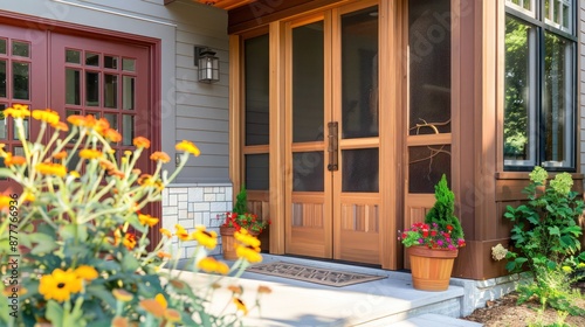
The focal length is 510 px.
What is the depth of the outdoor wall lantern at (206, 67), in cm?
498.0
